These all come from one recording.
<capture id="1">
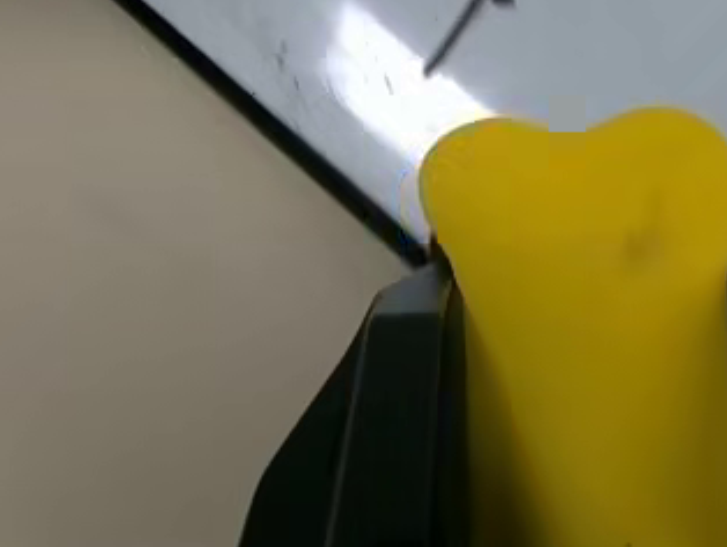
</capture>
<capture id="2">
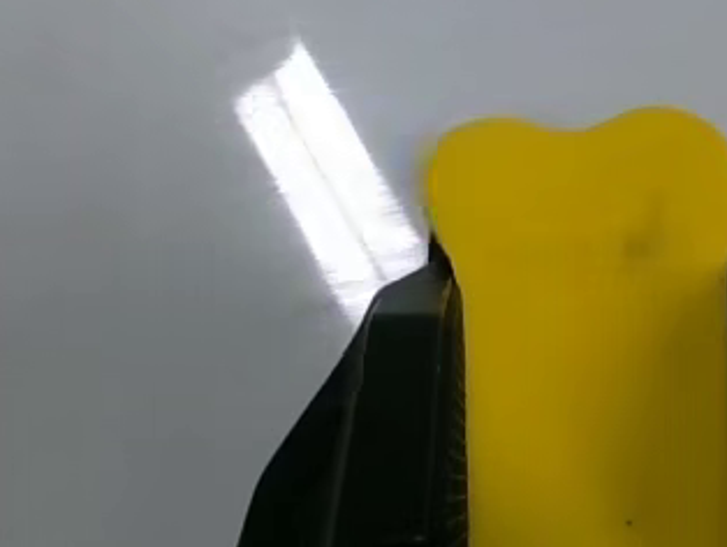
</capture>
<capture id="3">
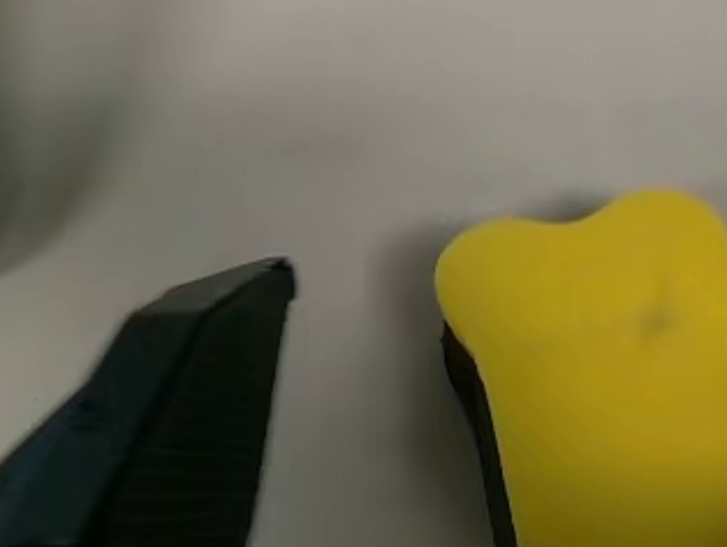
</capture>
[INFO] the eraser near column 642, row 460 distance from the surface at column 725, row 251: 1.0 in
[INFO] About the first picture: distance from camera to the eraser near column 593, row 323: 3.6 in
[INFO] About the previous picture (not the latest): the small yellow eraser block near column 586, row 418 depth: 3.5 in
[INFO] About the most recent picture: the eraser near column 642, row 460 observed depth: 3.7 in
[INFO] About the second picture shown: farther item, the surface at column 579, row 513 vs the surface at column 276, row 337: the surface at column 276, row 337
